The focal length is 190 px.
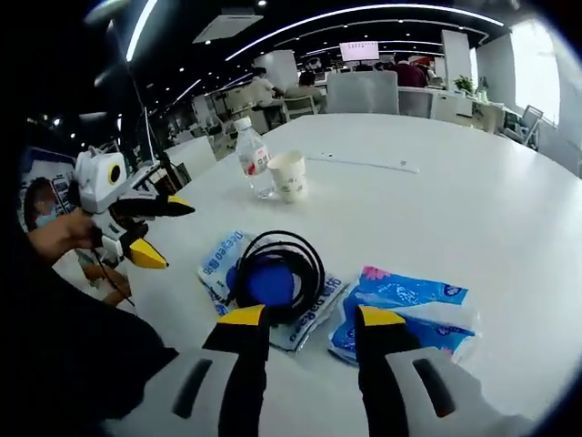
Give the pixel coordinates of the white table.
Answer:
(473, 200)

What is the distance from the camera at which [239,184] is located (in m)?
0.51

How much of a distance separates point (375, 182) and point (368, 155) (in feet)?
0.47

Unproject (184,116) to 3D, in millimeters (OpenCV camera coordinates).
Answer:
(-3586, -3081, 4143)

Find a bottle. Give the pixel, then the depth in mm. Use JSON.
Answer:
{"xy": [251, 159], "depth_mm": 353}

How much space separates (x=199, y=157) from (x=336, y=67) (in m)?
2.85

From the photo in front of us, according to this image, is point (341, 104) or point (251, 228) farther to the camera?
point (341, 104)

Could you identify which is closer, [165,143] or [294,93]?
[294,93]

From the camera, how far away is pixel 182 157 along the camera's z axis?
5.688ft

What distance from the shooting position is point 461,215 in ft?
0.85

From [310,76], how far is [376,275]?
303.7cm

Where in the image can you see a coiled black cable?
[310, 289]

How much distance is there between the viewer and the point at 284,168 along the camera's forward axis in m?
0.33

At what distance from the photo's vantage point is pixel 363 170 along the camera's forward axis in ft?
1.40

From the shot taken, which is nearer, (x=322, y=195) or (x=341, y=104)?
(x=322, y=195)

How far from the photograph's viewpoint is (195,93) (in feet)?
13.23

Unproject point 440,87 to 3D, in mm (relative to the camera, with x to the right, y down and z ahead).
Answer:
(3328, -3317, 2998)

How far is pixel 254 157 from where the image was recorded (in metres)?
0.35

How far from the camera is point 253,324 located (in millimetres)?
83

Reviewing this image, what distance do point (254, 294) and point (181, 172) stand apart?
2.13 m
